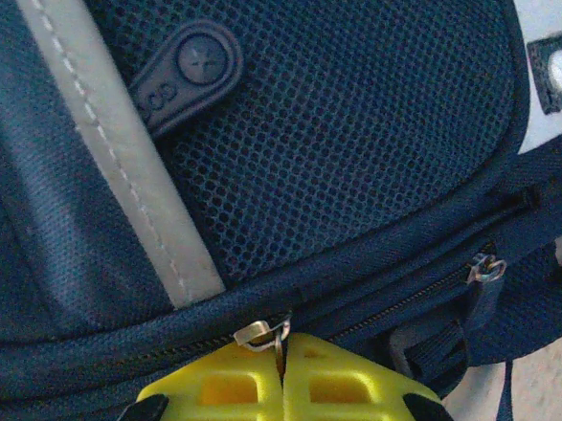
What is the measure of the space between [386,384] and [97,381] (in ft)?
0.208

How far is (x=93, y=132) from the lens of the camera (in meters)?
0.079

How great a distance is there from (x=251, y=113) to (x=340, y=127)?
22 mm

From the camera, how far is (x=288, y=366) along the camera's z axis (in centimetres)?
7.2

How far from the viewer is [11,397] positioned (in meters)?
0.080

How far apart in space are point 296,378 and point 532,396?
206mm

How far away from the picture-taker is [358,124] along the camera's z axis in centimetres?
9.6

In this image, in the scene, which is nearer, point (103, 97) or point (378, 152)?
point (103, 97)

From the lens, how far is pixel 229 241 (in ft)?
0.294

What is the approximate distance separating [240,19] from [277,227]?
0.163 feet

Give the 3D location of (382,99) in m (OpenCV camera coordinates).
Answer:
(0.027, -0.029, 0.099)

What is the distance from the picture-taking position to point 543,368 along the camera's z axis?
20.7cm

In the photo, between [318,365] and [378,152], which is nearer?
[318,365]

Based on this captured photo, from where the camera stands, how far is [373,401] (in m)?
0.062

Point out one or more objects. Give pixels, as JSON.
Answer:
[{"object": "mesh panel", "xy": [354, 124]}]

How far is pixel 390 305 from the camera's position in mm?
104

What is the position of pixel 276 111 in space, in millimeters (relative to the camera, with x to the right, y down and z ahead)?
(-1, -24, 90)
